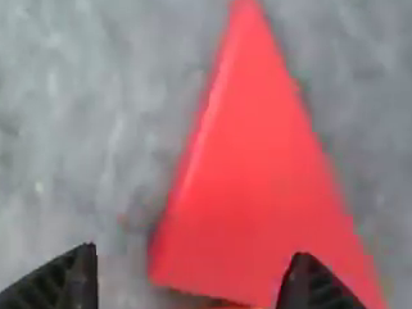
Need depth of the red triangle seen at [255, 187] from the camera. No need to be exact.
Approximately 5 inches.
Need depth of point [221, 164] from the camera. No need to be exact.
Approximately 5 inches.
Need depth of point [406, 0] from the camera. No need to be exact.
Approximately 6 inches.
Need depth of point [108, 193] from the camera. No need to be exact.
Approximately 5 inches.
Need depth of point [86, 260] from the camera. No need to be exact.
Approximately 4 inches.
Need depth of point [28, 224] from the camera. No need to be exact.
Approximately 5 inches.
